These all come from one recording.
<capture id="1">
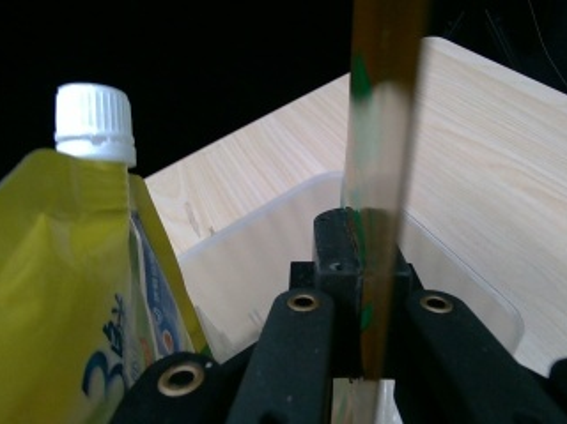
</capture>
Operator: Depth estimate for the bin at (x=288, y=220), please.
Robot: 224mm
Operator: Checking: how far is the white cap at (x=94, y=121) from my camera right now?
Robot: 109mm
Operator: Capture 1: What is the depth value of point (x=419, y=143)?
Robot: 344mm
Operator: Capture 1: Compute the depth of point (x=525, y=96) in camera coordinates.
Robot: 349mm
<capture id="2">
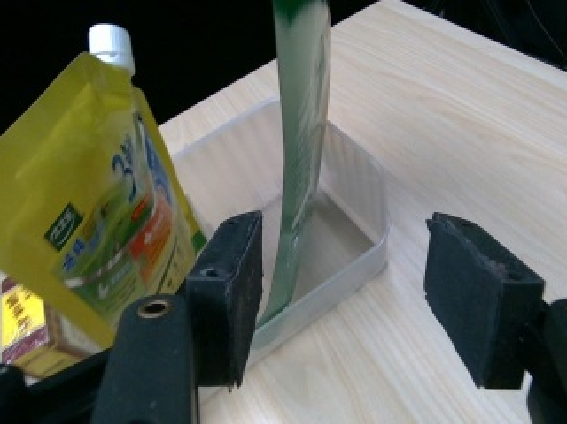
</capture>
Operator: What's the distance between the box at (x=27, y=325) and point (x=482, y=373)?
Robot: 209mm
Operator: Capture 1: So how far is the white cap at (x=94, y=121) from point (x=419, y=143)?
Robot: 296mm
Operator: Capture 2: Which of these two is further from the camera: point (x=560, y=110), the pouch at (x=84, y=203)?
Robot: Point (x=560, y=110)
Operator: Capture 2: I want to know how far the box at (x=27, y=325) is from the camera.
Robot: 198mm
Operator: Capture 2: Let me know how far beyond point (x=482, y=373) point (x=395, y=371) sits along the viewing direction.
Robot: 174mm
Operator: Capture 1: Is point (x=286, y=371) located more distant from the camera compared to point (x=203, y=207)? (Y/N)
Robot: N
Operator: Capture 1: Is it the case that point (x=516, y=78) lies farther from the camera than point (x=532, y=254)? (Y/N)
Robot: Y
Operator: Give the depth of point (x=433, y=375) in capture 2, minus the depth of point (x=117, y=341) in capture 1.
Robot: 136mm
